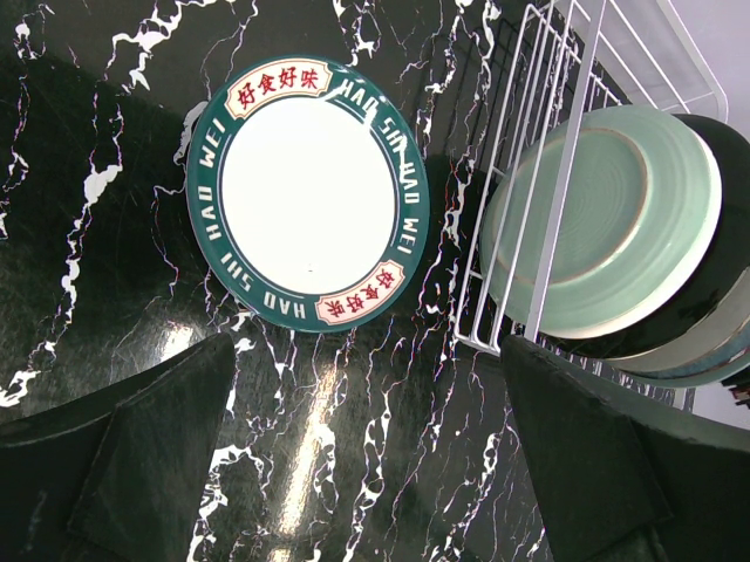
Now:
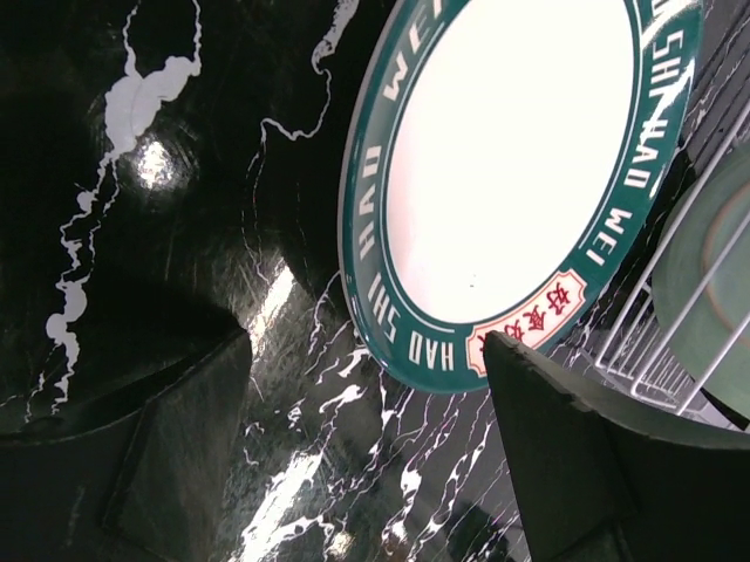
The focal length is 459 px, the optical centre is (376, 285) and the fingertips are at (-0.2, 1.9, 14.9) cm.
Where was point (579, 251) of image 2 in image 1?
[391, 247]
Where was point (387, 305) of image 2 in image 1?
[240, 271]
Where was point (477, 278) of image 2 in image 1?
[313, 265]
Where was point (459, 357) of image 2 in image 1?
[310, 312]
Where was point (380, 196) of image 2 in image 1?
[219, 212]
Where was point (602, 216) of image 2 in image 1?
[400, 224]
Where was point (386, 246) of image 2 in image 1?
[231, 239]
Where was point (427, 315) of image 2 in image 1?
[277, 285]
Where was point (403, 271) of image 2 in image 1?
[246, 252]
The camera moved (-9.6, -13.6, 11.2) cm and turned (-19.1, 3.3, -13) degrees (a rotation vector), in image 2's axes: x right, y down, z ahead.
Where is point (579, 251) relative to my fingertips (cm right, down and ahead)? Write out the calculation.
In image 1: (391, 247)
Lens distortion: small
Without the rotation = (391, 247) rotated by (19.1, -3.3, 13) degrees = (392, 86)
Shift in x = 392 - 579 = -187 px
Pixels from centre = 392 - 376 = 16 px
Depth = (focal length · move right - pixels from centre · move ahead) / shift = (459 · (-9.6) - 16 · 11.2) / (-187) = (-4406.4 - 179.2) / (-187) = -4585.6 / (-187) = 24.5 cm
Right of the camera = (x - centre x) · depth / focal length = (579 - 376) · 24.5 / 459 = 10.8 cm
Down from the camera = (y - centre y) · depth / focal length = (251 - 285) · 24.5 / 459 = -1.8 cm
From the fingertips = (right, down, depth) - fingertips = (10.8, -1.8, 24.5) - (-0.2, 1.9, 14.9) = (11.0, -3.7, 9.6) cm
Between the fingers? no
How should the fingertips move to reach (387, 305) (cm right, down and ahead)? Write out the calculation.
In image 1: (240, 271)
Lens distortion: small
Without the rotation = (240, 271) rotated by (19.1, -3.3, 13) degrees = (224, 72)
Shift in y = 72 - 305 = -233 px
Pixels from centre = 72 - 285 = -213 px
Depth = (focal length · move down - pixels from centre · move ahead) / shift = (459 · (-13.6) - (-213) · 11.2) / (-233) = (-6242.4 - (-2385.6)) / (-233) = -3856.8 / (-233) = 16.6 cm
Right of the camera = (x - centre x) · depth / focal length = (387 - 376) · 16.6 / 459 = 0.4 cm
Down from the camera = (y - centre y) · depth / focal length = (305 - 285) · 16.6 / 459 = 0.7 cm
From the fingertips = (right, down, depth) - fingertips = (0.4, 0.7, 16.6) - (-0.2, 1.9, 14.9) = (0.6, -1.2, 1.7) cm
Between the fingers? no
